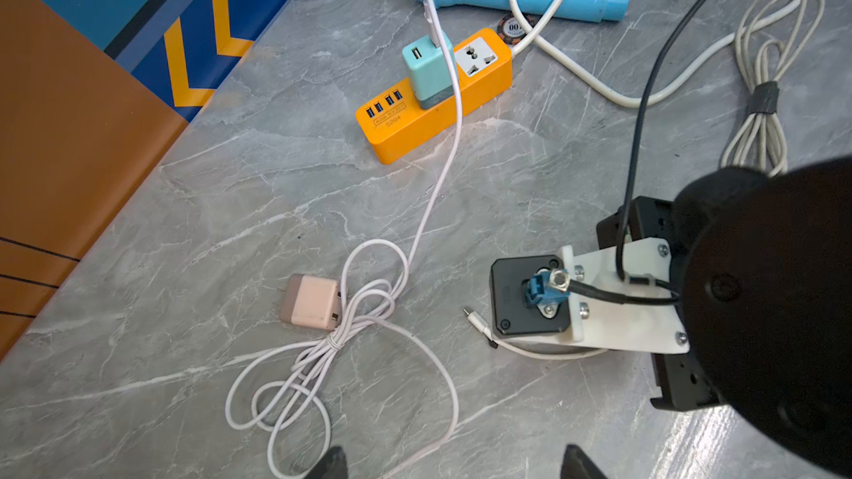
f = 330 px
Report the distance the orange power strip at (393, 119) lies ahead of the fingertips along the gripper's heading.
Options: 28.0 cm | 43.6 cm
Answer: 28.0 cm
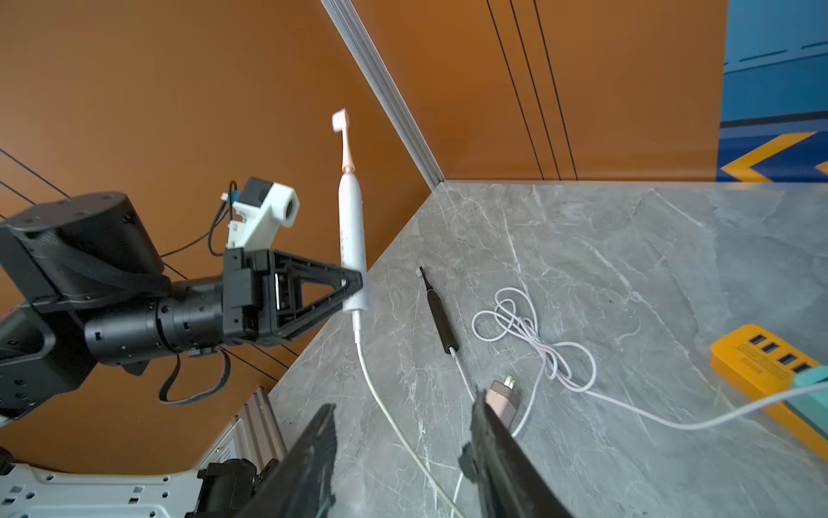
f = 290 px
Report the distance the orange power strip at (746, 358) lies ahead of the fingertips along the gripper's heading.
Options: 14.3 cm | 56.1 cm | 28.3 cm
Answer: 14.3 cm
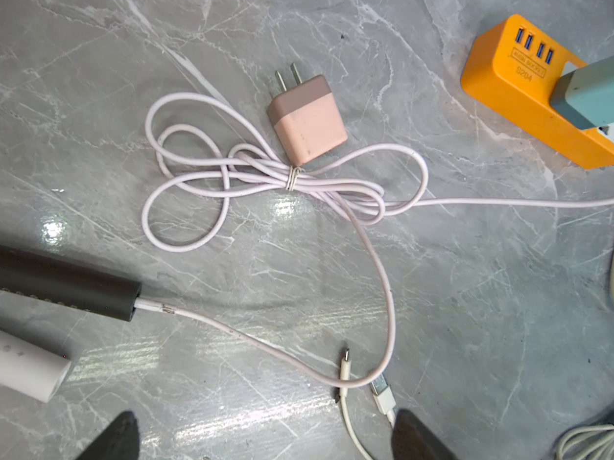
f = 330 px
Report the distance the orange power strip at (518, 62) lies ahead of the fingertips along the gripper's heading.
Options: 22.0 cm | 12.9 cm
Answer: 22.0 cm
